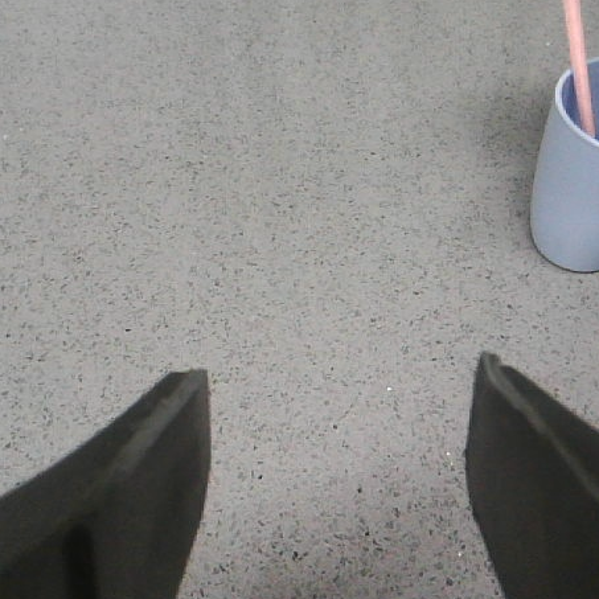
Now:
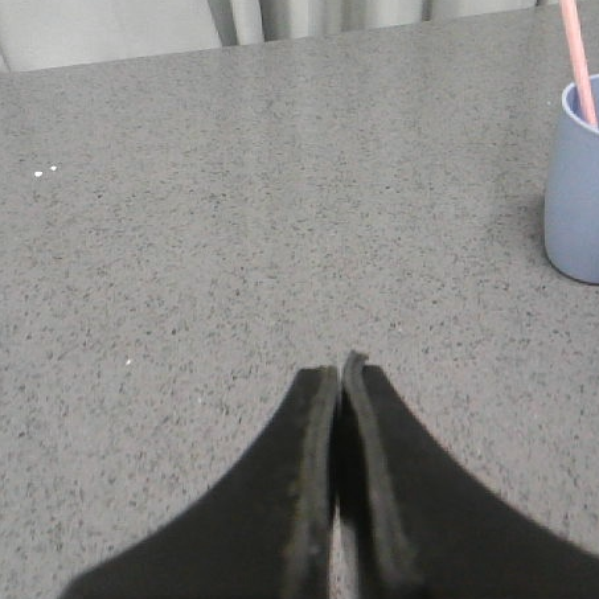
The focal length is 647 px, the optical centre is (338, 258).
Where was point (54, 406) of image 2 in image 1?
[38, 413]
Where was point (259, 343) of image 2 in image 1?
[239, 341]
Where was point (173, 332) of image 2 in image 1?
[153, 329]
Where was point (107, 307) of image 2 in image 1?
[85, 300]
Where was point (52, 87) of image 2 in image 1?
[13, 23]
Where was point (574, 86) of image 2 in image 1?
[571, 78]
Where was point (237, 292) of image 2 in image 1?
[216, 282]
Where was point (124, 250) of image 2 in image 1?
[100, 232]
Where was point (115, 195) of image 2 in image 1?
[87, 163]
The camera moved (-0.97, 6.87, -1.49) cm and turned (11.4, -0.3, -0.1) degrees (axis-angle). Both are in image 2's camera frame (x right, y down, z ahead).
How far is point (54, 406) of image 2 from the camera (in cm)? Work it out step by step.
Same point in image 1: (38, 413)
Lens distortion: small
Corrected for the turn = (38, 413) rotated by (-11.4, 0.3, 0.1) degrees = (20, 557)
Shift in y = 557 - 406 = 151 px
Pixels from centre = 557 - 258 = 299 px
Depth = (focal length · move down - pixels from centre · move ahead) / shift = (647 · 6.87 - 299 · (-1.49)) / 151 = (4444.89 - (-445.51)) / 151 = 4890.4 / 151 = 32.4 cm
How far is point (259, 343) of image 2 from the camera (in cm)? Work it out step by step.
Same point in image 1: (239, 341)
Lens distortion: small
Corrected for the turn = (239, 341) rotated by (-11.4, 0.3, 0.1) degrees = (238, 477)
Shift in y = 477 - 343 = 134 px
Pixels from centre = 477 - 258 = 219 px
Depth = (focal length · move down - pixels from centre · move ahead) / shift = (647 · 6.87 - 219 · (-1.49)) / 134 = (4444.89 - (-326.31)) / 134 = 4771.2 / 134 = 35.6 cm
